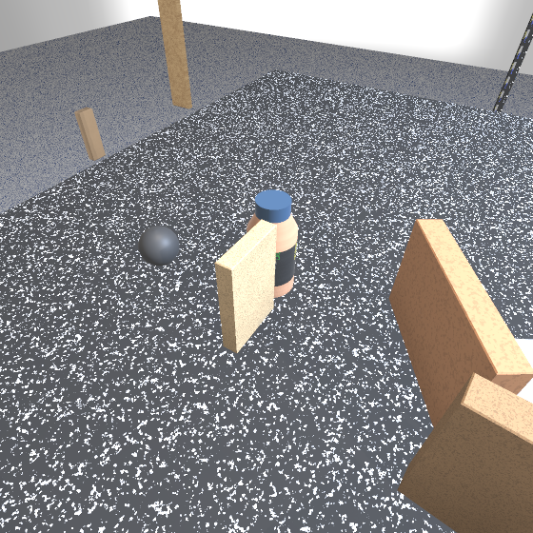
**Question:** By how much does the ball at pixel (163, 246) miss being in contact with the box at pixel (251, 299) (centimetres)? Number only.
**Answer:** 9.6

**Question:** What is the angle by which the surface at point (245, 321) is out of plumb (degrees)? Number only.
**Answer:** 0

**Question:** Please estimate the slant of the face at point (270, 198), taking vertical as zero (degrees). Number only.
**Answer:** 90

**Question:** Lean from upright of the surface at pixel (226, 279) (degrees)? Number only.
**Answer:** 0

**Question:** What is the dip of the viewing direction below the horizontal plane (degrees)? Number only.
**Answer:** 43

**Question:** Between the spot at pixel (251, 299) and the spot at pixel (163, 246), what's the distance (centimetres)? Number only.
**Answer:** 11.8

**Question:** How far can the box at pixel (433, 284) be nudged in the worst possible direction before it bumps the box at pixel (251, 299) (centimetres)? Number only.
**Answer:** 10.9

